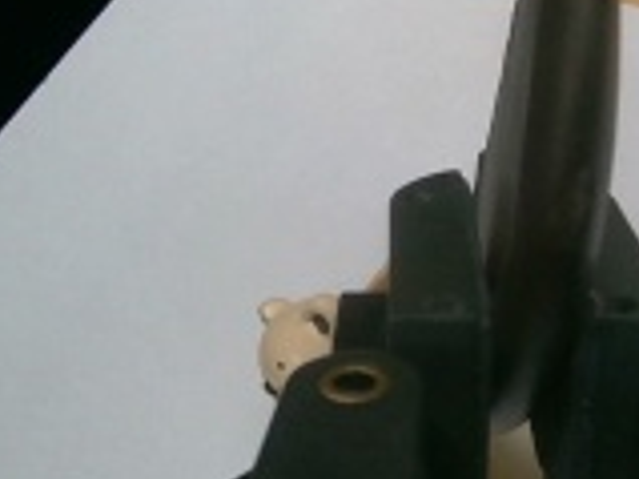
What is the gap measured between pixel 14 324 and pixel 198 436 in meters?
0.13

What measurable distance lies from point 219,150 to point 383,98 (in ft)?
0.27

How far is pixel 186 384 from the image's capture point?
33.9cm

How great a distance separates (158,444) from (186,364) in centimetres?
3.1

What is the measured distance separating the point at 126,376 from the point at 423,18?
19.5cm

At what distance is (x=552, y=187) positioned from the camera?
7.5 centimetres

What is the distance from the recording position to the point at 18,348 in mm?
398

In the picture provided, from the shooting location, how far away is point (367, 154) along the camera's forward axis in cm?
35.4

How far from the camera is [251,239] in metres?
0.36

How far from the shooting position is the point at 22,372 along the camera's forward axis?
1.274ft

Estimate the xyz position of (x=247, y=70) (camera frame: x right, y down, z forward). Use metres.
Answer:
(-0.033, -0.081, 0.422)

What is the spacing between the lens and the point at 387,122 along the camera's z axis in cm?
35.7

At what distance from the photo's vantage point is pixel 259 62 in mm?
421

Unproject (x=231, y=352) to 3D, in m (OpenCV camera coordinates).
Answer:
(-0.032, 0.042, 0.336)

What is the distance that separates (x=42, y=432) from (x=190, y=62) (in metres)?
0.19

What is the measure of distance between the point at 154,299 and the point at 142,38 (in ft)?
0.58

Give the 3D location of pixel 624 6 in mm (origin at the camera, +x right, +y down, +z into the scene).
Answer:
(119, -91, 325)

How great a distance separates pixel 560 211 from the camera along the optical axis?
7.6 centimetres
